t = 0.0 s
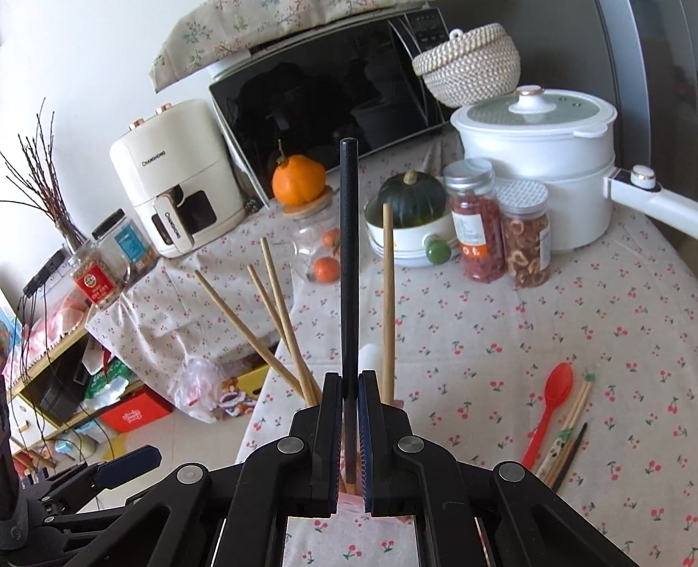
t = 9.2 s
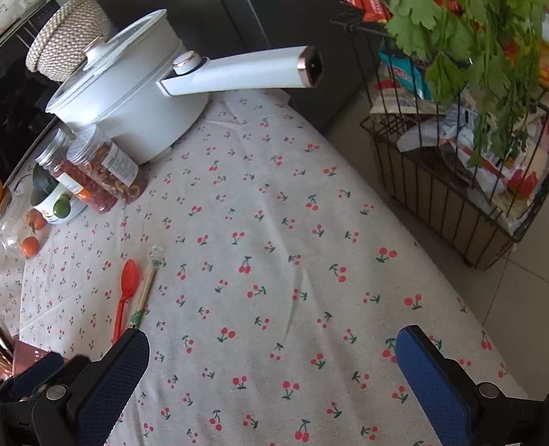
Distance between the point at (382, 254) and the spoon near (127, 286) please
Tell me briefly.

My estimate is 27.9 cm.

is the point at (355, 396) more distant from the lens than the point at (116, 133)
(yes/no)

No.

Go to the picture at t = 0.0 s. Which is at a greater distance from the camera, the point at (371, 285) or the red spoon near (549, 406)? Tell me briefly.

The point at (371, 285) is the more distant one.

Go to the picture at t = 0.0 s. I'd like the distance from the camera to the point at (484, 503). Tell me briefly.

Depth: 5.1 cm.

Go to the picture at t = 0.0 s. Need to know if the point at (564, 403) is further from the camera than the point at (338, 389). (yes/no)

Yes.

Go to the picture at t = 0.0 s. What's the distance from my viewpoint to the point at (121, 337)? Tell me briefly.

I'd estimate 62.8 cm.

